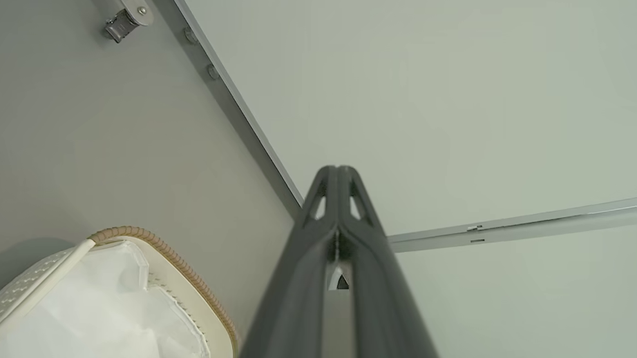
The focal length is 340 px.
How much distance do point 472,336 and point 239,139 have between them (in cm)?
101.9

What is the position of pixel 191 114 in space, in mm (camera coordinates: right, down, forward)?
(-265, -136, 707)

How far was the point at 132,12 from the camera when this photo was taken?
0.530 m

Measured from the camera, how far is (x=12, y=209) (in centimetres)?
40.8

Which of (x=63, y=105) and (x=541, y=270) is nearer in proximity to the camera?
(x=63, y=105)

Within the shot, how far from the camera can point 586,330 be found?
3.369ft

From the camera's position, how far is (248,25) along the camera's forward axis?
63.3cm

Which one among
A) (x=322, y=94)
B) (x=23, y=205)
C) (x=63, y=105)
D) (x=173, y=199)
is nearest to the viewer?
(x=23, y=205)

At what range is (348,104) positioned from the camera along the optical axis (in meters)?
0.700

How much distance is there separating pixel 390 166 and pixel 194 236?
44.5 centimetres

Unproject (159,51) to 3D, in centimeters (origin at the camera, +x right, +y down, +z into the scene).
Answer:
(-31.5, -25.4, 65.7)

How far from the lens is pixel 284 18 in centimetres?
61.1

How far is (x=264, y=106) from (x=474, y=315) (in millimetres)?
929

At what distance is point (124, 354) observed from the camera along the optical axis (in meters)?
0.450

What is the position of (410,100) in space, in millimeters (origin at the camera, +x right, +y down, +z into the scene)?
(185, -159, 666)

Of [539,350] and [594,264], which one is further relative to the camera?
[539,350]

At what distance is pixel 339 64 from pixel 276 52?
5.07 inches

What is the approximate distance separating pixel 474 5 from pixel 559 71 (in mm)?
201

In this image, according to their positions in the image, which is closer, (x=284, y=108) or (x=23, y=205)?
(x=23, y=205)

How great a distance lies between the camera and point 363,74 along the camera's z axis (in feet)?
2.130

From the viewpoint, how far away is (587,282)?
891 millimetres

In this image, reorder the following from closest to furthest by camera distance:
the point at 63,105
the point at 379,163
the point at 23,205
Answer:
the point at 23,205 → the point at 63,105 → the point at 379,163

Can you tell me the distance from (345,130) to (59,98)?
50.7cm
